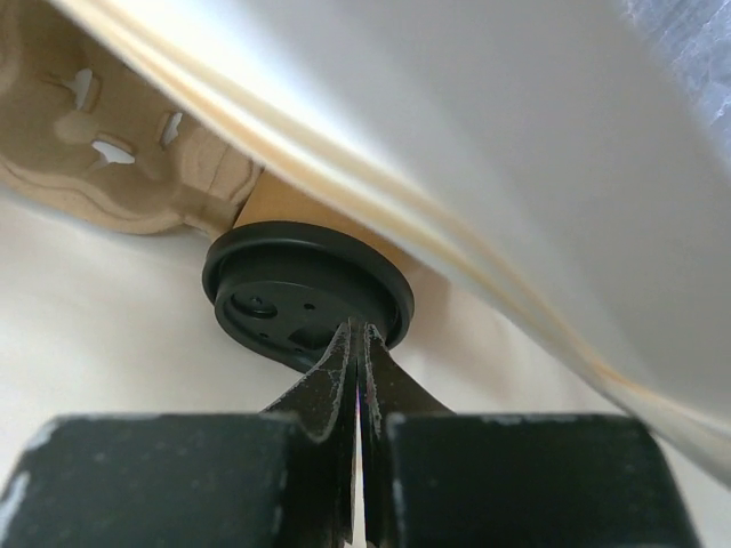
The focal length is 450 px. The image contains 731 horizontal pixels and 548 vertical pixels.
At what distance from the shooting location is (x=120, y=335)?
297 millimetres

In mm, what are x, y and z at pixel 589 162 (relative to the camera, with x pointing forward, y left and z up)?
(298, -152, 76)

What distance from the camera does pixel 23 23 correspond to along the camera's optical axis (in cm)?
21.0

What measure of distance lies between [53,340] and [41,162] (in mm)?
117

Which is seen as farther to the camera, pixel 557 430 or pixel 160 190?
pixel 160 190

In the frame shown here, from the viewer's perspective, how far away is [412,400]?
8.6 centimetres

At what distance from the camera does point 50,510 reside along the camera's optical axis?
3.0 centimetres

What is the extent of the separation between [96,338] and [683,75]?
42.9cm

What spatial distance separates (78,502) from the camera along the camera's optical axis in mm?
30

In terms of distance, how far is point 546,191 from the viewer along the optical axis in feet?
0.98

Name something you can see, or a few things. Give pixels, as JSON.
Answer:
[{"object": "coffee cup", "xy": [274, 206]}]

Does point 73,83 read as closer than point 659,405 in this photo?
Yes

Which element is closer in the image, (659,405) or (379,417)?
(379,417)

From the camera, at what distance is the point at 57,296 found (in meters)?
0.28

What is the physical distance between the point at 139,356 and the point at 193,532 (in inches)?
12.39

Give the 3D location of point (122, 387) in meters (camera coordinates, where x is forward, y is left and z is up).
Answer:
(0.308, 0.167, -0.078)

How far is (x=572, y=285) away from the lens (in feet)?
1.02

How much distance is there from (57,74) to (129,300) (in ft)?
0.44
